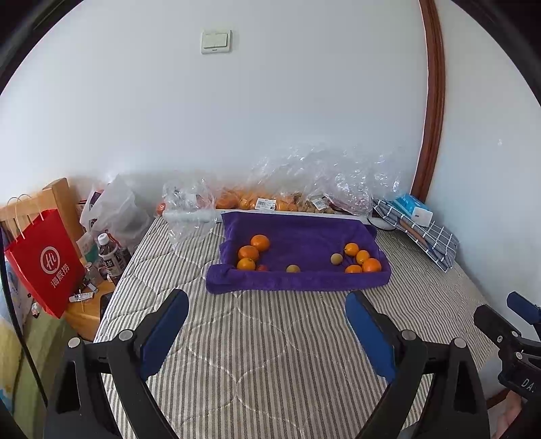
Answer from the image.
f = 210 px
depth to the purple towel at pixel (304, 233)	50.8 centimetres
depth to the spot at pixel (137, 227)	57.8 centimetres
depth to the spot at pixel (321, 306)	33.8 centimetres
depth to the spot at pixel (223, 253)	39.3 centimetres
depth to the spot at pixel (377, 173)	48.7 centimetres
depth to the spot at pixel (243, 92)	50.2 centimetres
